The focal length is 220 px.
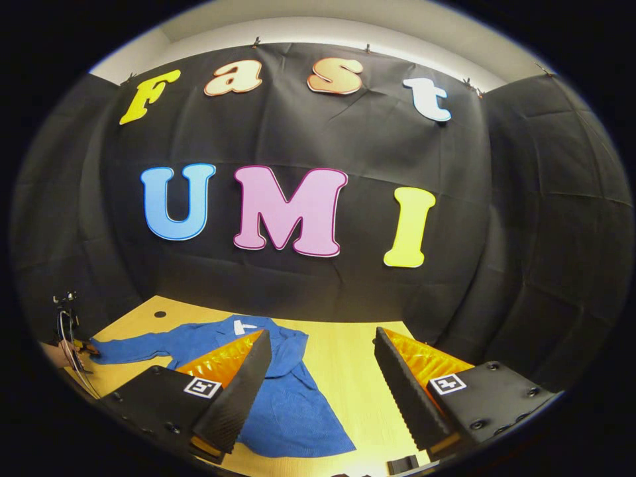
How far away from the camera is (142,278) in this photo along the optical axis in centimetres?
70.9

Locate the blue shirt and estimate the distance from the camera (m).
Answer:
[285, 397], 0.369 m

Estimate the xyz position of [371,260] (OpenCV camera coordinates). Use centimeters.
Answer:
(18.8, 8.8, 72.3)

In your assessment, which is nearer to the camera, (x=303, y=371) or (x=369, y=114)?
(x=303, y=371)

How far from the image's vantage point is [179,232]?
667 mm

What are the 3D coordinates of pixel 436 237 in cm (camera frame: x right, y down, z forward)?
(45.6, -0.7, 72.5)

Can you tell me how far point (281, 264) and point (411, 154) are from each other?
65.4 centimetres

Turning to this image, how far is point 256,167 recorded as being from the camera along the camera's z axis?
63.4 centimetres

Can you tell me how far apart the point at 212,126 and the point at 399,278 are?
958 millimetres

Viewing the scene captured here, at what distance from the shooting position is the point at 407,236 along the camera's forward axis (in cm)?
71.1

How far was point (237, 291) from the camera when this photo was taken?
73.7 cm

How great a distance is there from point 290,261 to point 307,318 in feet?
0.913

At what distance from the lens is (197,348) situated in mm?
480

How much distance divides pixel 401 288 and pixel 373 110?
0.783 metres

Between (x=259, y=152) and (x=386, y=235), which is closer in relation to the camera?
(x=259, y=152)

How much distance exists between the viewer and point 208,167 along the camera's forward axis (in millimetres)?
628

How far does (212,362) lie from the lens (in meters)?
0.085

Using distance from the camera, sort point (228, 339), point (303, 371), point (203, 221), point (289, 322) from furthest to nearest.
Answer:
point (289, 322), point (203, 221), point (228, 339), point (303, 371)
